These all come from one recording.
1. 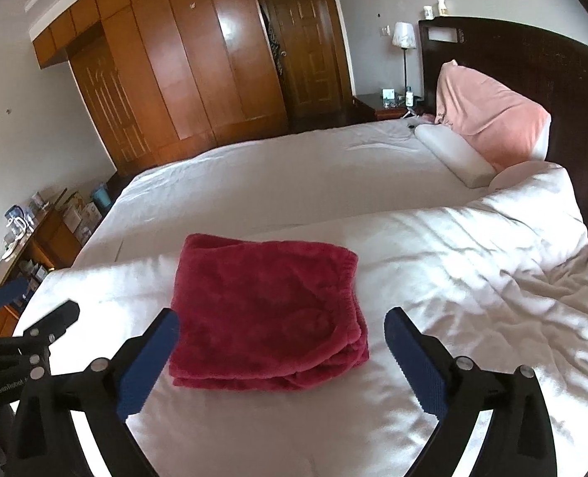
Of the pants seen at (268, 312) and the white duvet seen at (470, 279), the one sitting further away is the white duvet.
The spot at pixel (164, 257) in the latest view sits 58.4 cm from the camera.
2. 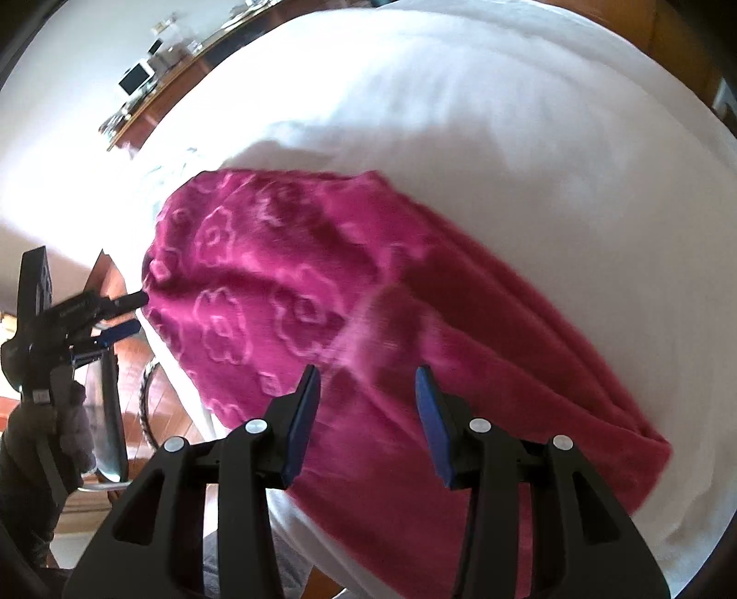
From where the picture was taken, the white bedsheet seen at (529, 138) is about 19.8 cm away.
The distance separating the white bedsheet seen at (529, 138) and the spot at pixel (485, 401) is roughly 22.6 cm.
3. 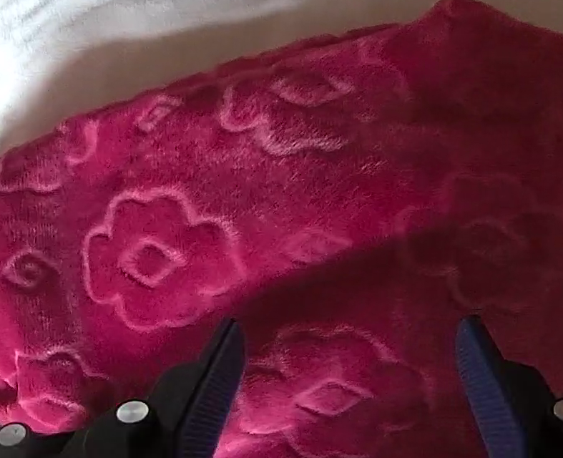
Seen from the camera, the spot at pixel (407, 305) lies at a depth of 21.1 cm.
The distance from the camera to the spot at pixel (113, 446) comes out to 6.7 cm.
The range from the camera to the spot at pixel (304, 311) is 21.7 cm.
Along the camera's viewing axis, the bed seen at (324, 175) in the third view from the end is 101.9 cm out.
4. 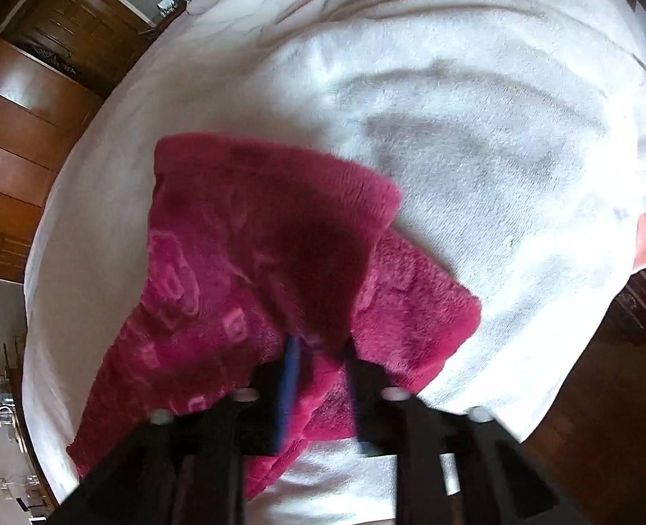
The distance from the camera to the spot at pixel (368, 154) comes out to 15.3 cm.
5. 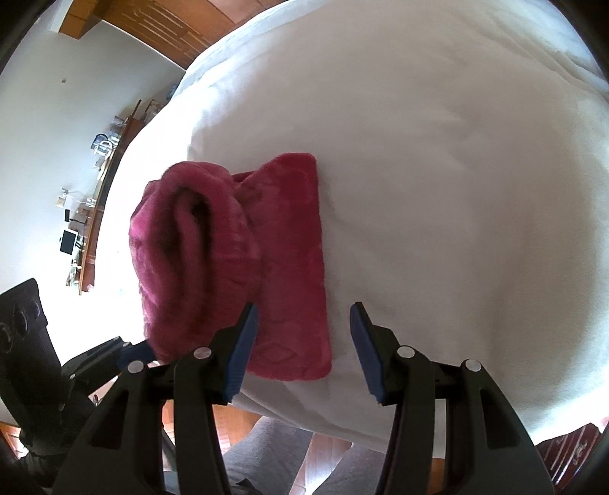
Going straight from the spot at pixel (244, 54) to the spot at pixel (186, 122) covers 20.6 cm.
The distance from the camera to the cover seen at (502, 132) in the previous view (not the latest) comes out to 13.0 cm.
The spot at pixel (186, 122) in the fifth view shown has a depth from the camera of 44.3 cm.
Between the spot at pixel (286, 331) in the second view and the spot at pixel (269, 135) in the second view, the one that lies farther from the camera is the spot at pixel (269, 135) in the second view.
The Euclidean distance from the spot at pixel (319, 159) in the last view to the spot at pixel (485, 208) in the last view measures 18.4 cm.
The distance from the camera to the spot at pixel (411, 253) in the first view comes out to 46.3 cm.
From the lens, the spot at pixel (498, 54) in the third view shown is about 20.6 cm away.
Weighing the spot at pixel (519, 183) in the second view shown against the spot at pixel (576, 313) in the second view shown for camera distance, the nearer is the spot at pixel (576, 313) in the second view shown.
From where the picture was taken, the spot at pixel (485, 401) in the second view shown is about 14.9 cm away.
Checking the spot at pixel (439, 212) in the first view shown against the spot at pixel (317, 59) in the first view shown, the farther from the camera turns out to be the spot at pixel (317, 59) in the first view shown.
